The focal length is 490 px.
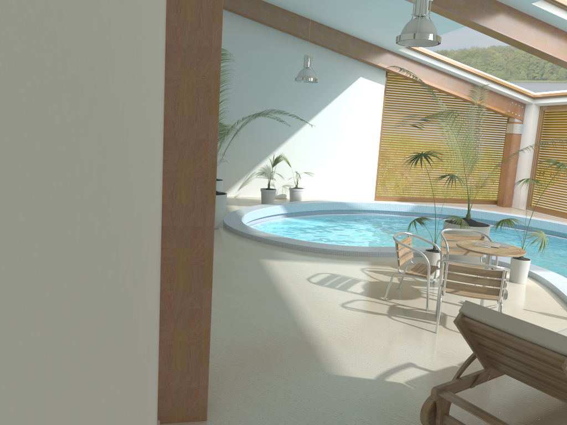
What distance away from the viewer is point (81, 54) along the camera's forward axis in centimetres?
35

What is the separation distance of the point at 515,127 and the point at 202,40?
13843 mm

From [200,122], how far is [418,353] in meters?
2.79

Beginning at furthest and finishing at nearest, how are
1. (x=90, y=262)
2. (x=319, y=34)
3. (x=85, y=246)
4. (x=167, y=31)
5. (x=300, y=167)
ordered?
(x=300, y=167) → (x=319, y=34) → (x=167, y=31) → (x=90, y=262) → (x=85, y=246)

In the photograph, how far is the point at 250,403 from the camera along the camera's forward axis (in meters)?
3.29

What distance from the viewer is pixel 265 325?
183 inches

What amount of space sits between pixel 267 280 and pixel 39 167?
5.84 metres

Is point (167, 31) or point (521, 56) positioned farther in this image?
point (521, 56)

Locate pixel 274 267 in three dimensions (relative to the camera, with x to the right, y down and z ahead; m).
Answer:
(-0.12, 0.74, 6.64)

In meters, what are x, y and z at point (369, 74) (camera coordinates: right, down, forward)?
(2.35, -3.79, 13.52)

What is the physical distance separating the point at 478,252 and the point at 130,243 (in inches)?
190

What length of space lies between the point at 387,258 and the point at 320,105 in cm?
691

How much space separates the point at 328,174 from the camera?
541 inches

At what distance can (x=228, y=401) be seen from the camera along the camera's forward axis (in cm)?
330

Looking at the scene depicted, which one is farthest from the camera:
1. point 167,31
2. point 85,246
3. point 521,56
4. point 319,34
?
point 521,56

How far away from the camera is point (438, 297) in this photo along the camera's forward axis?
16.7 feet

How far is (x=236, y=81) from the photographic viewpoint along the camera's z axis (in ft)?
42.0

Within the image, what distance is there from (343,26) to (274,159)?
12.5ft

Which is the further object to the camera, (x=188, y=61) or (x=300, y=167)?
(x=300, y=167)

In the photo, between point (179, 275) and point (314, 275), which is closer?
point (179, 275)

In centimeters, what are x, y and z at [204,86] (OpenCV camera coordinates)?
(-44, -70, 272)

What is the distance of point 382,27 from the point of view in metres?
11.5

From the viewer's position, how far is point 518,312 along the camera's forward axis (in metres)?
5.42
